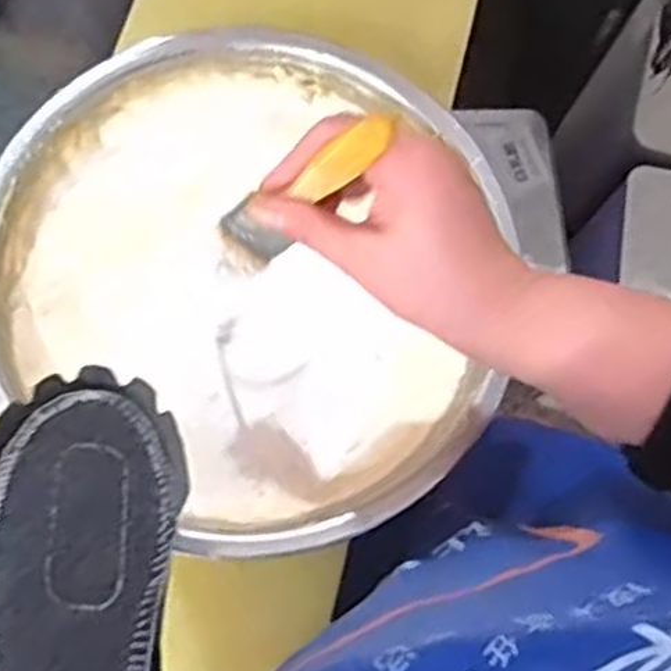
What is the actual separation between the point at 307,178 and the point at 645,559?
0.21 meters

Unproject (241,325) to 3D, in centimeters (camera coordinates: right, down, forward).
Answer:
(-6.2, -0.7, 59.4)

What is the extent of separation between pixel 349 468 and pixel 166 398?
4.87 inches

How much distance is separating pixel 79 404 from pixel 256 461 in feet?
0.57

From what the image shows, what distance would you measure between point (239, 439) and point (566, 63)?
1.13m

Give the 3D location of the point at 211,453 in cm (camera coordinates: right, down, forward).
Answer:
(-7.8, 7.3, 57.1)

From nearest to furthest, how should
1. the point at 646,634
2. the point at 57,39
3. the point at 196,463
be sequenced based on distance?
the point at 646,634, the point at 196,463, the point at 57,39

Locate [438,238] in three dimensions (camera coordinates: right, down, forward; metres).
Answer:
(0.045, -0.043, 0.400)

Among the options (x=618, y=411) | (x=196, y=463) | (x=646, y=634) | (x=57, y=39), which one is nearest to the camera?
(x=646, y=634)

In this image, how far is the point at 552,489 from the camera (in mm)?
546

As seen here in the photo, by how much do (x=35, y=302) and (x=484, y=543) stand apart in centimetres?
32.0

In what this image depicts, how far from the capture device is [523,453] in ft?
2.15

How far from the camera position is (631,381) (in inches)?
15.49

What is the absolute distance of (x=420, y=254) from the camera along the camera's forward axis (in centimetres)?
40.3

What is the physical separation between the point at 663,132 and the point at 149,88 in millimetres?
786

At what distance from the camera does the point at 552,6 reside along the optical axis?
1.45 metres

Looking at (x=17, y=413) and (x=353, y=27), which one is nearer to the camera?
(x=17, y=413)

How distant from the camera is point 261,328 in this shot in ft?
1.95

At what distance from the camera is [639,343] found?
0.39 meters

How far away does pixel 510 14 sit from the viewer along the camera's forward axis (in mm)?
1538

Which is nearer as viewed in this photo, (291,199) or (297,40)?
(291,199)

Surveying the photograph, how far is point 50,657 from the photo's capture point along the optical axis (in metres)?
0.35

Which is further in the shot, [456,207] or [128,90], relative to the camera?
[128,90]
